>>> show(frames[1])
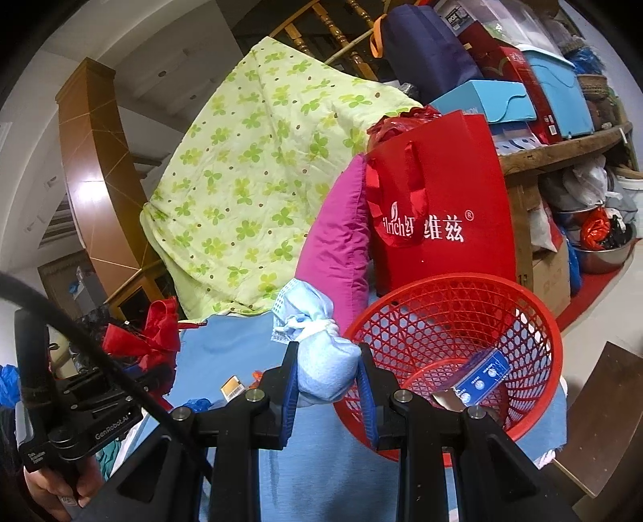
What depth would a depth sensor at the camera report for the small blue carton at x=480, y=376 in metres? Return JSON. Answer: {"result_m": 0.236}
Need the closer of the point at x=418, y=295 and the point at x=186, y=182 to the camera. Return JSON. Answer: {"result": "point at x=418, y=295"}
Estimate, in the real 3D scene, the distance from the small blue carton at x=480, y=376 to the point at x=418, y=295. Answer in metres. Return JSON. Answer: {"result_m": 0.136}
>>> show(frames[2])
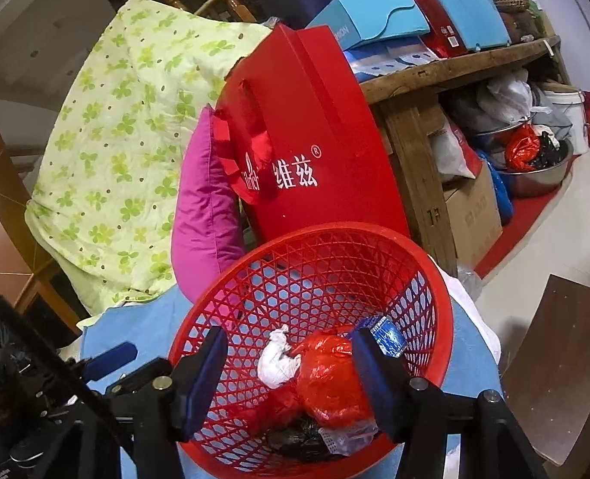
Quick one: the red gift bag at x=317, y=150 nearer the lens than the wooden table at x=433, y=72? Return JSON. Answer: {"result": true}
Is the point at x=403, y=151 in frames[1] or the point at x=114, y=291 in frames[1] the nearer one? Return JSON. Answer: {"result": "point at x=403, y=151 in frames[1]"}
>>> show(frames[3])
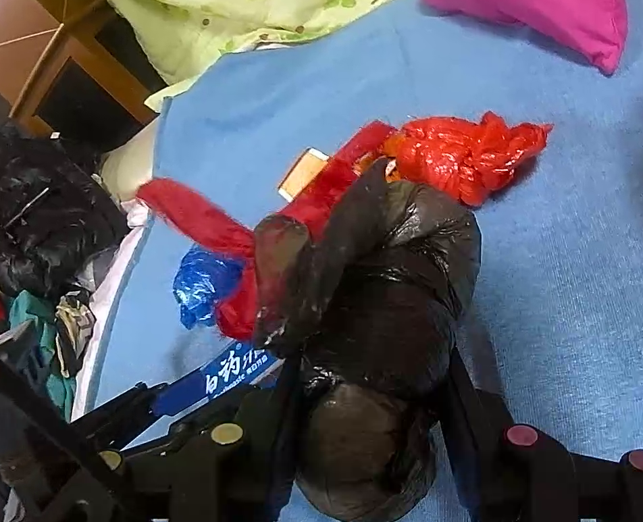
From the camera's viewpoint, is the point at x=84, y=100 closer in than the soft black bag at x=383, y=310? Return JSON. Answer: {"result": false}
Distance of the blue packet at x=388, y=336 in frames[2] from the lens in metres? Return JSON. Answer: {"result_m": 0.231}
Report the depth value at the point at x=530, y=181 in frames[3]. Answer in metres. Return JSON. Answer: {"result_m": 0.238}
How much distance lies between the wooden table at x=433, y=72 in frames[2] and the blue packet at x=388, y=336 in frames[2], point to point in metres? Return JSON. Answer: {"result_m": 0.520}
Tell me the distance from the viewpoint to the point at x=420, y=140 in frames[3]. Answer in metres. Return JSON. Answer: {"result_m": 0.252}
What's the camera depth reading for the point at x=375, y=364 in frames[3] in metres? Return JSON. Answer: {"result_m": 0.092}
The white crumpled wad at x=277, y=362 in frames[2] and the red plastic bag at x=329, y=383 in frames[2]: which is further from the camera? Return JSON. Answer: {"result": "white crumpled wad"}
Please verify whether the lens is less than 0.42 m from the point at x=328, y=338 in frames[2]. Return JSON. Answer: {"result": true}
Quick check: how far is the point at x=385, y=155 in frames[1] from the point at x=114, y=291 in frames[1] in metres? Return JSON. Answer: {"result_m": 1.489}
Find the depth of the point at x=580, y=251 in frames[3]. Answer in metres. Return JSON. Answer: {"result_m": 0.194}
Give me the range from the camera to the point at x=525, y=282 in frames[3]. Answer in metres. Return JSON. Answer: {"result_m": 0.208}
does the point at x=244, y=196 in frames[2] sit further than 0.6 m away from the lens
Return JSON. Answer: {"result": false}
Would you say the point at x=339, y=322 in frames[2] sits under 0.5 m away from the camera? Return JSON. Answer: {"result": true}
